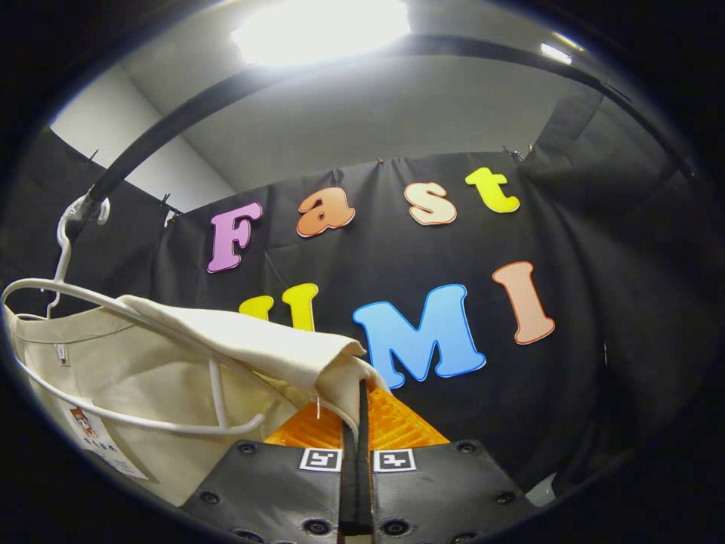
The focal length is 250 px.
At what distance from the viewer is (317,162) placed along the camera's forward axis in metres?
2.317

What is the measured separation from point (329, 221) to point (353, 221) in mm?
89

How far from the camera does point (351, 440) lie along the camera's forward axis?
0.074 metres

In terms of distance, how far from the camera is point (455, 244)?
0.751m

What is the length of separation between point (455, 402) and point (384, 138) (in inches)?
98.33

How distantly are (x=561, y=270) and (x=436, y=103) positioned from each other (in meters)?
2.092

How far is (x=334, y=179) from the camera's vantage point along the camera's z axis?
0.973 m

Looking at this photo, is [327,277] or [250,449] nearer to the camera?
[250,449]

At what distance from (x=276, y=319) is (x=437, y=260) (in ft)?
1.809

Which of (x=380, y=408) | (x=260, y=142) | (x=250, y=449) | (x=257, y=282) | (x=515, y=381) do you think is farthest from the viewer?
(x=260, y=142)

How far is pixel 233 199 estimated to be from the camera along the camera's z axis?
39.20 inches

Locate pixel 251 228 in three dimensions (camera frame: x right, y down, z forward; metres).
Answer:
(-0.453, -0.205, 0.902)

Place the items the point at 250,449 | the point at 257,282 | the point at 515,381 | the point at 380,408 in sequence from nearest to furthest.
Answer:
the point at 250,449 → the point at 380,408 → the point at 515,381 → the point at 257,282

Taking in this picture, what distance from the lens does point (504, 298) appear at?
64.2 centimetres

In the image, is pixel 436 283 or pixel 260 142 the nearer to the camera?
pixel 436 283

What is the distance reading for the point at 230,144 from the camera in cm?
187.2

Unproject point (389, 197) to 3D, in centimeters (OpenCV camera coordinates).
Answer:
(10.4, -32.4, 88.3)

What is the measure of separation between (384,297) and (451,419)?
17.86 inches

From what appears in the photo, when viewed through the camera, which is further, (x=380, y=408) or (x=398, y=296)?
(x=398, y=296)

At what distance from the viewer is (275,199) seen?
964 millimetres

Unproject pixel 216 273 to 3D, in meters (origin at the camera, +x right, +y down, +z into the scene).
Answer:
(-0.567, 0.005, 0.814)

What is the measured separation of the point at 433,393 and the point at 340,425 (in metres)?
0.583

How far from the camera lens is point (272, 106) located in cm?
156.2
